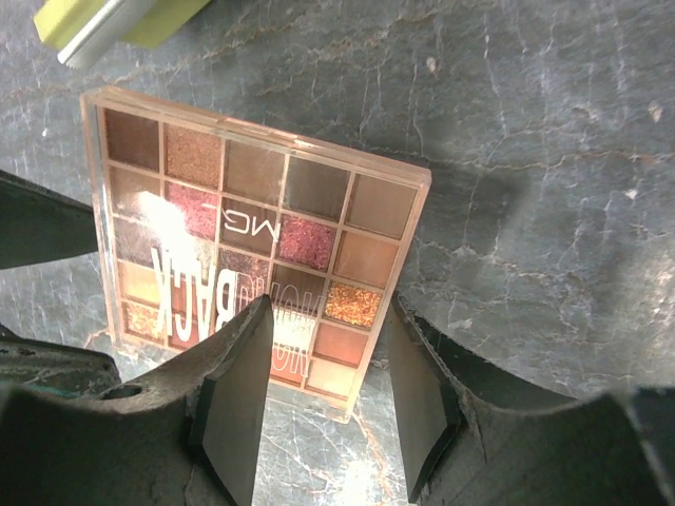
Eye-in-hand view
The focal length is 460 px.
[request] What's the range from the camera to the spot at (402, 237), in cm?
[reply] In this image, the depth of the spot at (402, 237) is roughly 13.2 centimeters.
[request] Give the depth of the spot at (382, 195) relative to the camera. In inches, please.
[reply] The spot at (382, 195) is at a depth of 5.0 inches.
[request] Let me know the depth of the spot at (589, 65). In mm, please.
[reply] Looking through the camera, the spot at (589, 65) is about 142 millimeters away.
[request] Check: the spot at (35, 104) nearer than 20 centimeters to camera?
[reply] No
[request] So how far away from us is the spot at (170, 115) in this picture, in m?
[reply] The distance between the lens and the spot at (170, 115) is 0.129 meters.
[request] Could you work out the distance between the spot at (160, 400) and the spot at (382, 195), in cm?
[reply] The estimated distance from the spot at (382, 195) to the spot at (160, 400) is 8.0 centimeters.
